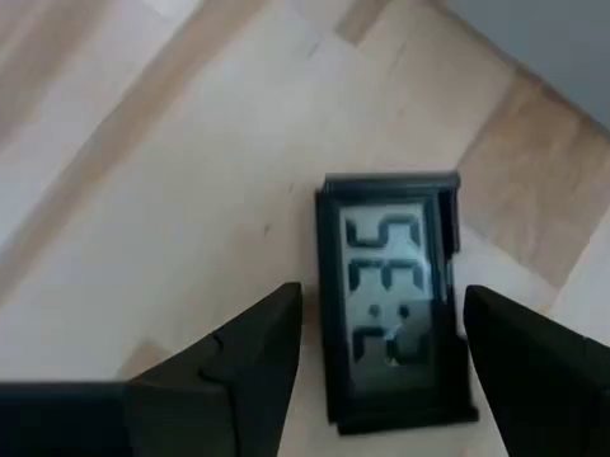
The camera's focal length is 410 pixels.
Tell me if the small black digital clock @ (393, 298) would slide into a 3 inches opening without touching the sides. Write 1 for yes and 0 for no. 1
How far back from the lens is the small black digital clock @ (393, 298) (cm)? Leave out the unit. 10.3
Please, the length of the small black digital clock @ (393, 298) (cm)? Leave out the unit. 6.3
